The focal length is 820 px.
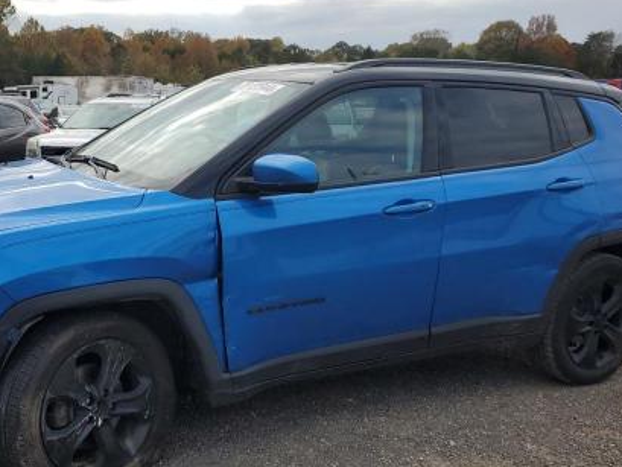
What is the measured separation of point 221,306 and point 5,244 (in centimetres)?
92

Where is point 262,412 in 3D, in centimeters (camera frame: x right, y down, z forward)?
(-25, 92, 418)

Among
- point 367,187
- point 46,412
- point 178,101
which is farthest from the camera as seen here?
point 178,101

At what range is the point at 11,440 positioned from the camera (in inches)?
117

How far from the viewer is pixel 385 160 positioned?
13.0 ft

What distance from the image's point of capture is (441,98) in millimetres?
4197

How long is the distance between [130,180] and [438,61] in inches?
70.0

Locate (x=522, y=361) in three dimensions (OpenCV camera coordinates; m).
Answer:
(1.30, 0.79, 5.14)

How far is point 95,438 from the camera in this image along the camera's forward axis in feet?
10.6

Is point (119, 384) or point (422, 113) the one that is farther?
point (422, 113)

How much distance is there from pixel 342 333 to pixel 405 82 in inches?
50.3

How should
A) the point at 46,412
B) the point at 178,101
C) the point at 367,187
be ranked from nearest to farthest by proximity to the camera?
1. the point at 46,412
2. the point at 367,187
3. the point at 178,101

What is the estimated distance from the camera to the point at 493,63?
467 centimetres

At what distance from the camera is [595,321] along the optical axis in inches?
187

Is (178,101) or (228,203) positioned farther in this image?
(178,101)

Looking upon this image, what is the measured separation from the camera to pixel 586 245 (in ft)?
14.9

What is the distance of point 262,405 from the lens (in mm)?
4267

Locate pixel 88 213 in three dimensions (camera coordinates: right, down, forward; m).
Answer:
(-0.87, -0.08, 3.17)

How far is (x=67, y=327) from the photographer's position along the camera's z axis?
3.10 metres

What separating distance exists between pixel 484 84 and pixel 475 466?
1938 mm

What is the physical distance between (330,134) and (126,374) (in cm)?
144

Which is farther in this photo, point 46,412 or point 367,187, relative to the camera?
point 367,187

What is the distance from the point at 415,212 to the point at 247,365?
1.09 meters
